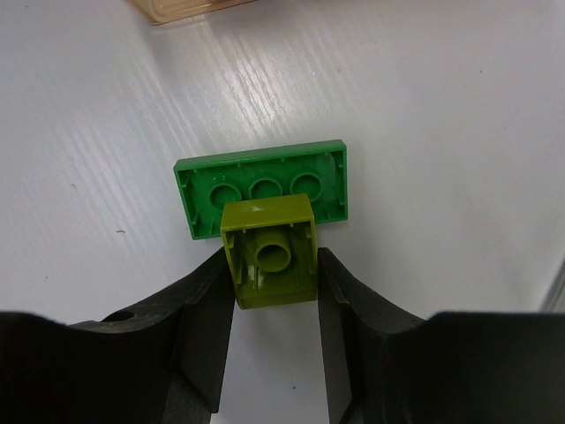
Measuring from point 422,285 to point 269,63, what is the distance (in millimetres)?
119

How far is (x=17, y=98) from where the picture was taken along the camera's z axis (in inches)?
5.60

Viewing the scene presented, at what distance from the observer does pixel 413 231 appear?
0.508 feet

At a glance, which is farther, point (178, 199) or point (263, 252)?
point (178, 199)

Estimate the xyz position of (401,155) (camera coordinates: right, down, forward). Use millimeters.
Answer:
(48, -24, 150)

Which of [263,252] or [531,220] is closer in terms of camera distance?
[263,252]

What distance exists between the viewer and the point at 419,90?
14.6cm

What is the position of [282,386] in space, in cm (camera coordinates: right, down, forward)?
(-0.4, 8.5, 16.5)

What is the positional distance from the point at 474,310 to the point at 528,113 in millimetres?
91

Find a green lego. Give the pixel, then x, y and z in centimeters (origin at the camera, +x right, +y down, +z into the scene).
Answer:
[262, 185], at (-1.1, -0.9, 13.4)

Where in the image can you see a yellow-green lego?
[269,233]

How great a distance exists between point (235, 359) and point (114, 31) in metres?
0.15

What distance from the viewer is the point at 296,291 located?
5.16 inches

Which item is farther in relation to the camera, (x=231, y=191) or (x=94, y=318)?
(x=94, y=318)

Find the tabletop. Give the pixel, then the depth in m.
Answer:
(441, 132), 0.149 m

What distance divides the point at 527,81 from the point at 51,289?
0.749ft

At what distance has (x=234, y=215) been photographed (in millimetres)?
122

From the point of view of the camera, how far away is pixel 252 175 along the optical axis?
13.3 cm

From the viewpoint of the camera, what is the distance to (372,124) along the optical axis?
14.7 cm

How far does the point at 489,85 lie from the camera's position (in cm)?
14.6
